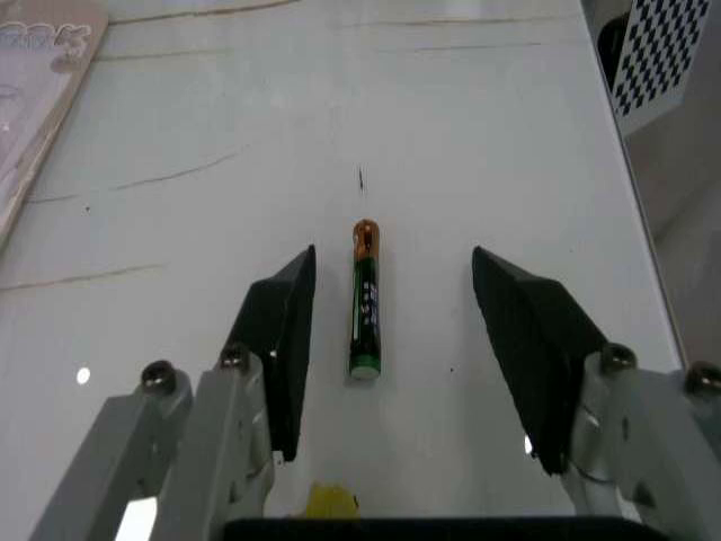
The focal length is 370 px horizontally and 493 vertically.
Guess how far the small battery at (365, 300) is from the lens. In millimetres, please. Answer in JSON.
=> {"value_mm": 118}
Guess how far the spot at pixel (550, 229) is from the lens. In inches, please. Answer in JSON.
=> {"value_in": 5.4}
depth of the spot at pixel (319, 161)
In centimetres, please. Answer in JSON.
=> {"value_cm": 15.9}
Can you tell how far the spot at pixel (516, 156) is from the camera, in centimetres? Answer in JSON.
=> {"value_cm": 15.5}
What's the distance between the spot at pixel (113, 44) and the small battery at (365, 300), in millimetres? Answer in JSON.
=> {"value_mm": 201}
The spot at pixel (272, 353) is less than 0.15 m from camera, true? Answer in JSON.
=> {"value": true}
